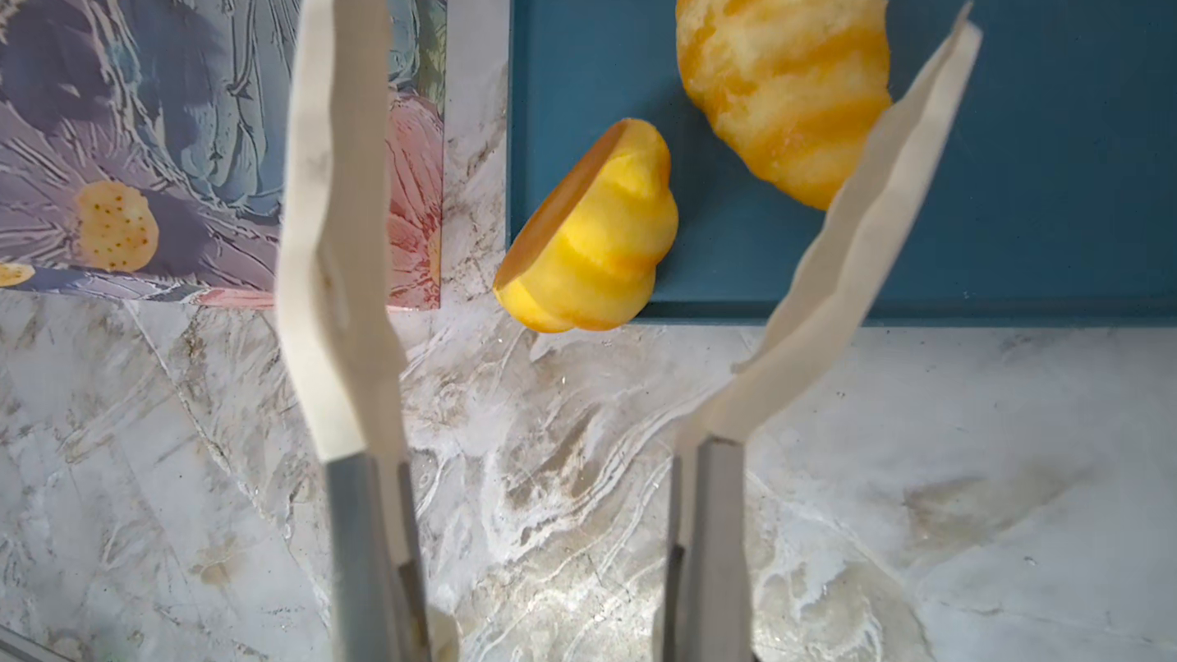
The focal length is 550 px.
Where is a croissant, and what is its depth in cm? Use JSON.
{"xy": [784, 55], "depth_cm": 18.2}
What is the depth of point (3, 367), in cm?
52.4
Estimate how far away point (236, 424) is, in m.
0.372
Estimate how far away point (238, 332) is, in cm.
37.3
